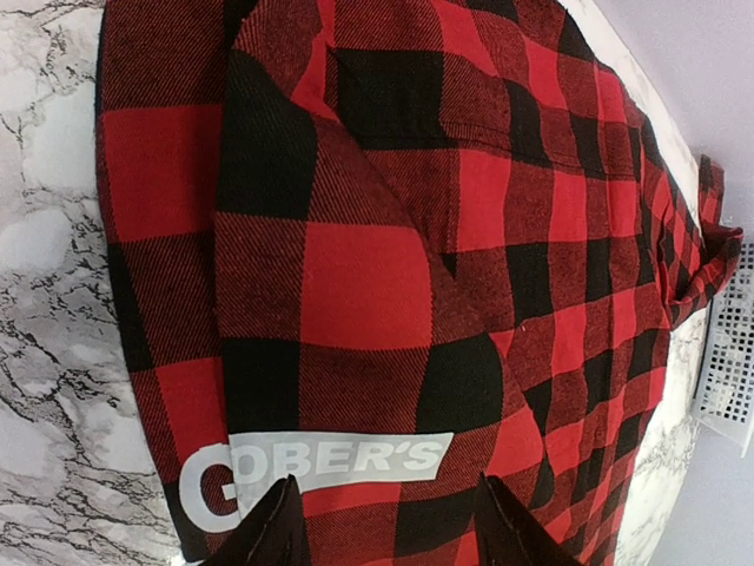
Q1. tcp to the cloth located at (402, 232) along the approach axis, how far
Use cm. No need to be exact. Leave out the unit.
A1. 4

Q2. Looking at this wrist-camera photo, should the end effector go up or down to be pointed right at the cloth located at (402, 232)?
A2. up

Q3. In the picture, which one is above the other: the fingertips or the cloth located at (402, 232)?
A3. the cloth located at (402, 232)

